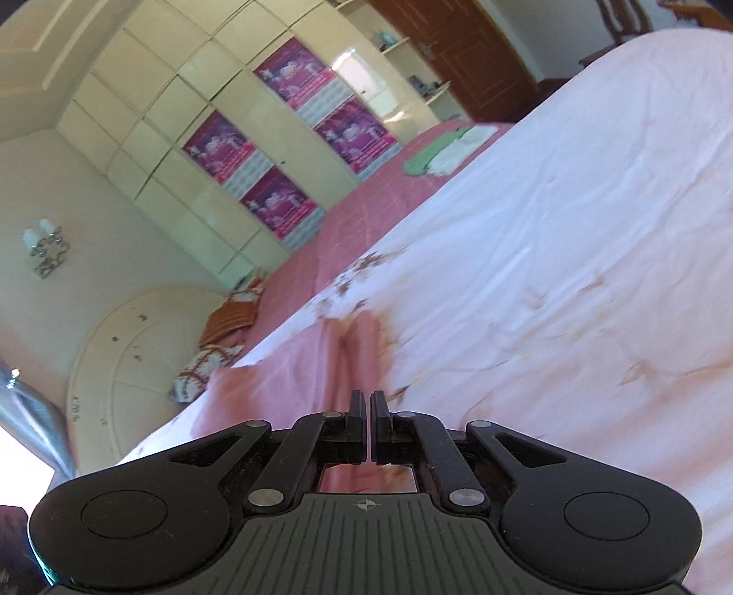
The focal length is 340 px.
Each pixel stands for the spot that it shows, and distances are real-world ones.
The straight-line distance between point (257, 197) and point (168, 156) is 0.77 metres.
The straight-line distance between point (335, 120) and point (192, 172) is 1.08 metres.
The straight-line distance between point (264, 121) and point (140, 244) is 1.20 metres.
